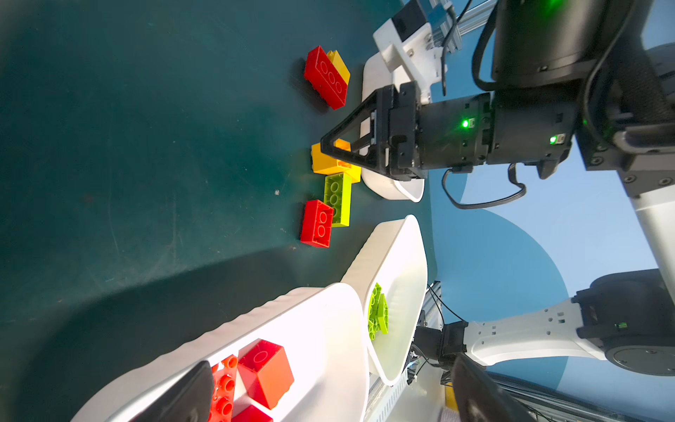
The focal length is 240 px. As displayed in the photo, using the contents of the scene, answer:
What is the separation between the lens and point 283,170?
0.262 meters

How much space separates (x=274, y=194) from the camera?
0.253 m

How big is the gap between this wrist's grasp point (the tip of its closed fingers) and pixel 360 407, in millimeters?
227

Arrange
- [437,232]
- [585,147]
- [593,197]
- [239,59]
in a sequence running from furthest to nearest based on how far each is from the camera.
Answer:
[437,232]
[593,197]
[239,59]
[585,147]

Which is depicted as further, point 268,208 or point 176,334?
point 268,208

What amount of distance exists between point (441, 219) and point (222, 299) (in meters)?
0.737

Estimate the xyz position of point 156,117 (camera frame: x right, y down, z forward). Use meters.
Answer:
(-0.127, -0.076, 0.170)

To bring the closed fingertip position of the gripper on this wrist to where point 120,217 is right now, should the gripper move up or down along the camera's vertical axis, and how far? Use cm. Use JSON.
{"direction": "up", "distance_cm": 5.9}

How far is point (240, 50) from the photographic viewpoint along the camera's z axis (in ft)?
0.734

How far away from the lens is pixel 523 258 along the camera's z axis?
2.199 ft

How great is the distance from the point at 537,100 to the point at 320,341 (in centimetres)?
29.1

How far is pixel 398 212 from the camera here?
52.9 centimetres

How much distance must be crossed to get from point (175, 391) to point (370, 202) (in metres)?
0.382

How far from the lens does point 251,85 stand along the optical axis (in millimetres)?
233

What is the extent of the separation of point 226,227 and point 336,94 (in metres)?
0.210

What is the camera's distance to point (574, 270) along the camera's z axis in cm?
61.1

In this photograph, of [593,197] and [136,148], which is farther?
[593,197]

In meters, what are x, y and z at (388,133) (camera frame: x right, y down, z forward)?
(0.046, -0.074, 0.195)

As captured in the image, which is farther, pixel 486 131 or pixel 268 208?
pixel 268 208

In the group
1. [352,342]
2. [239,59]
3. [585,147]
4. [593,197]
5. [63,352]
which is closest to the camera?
[63,352]

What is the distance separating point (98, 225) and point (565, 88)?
0.299 m

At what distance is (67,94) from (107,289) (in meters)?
0.109

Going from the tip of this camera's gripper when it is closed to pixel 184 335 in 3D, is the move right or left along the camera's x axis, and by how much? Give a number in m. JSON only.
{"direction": "left", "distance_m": 0.114}

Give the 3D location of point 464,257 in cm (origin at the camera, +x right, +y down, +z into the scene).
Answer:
(41.8, 8.3, 75.5)

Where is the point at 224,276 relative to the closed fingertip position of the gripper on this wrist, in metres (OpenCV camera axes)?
(-0.095, -0.013, 0.114)

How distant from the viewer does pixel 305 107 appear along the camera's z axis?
11.58 inches

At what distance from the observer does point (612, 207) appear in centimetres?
56.0
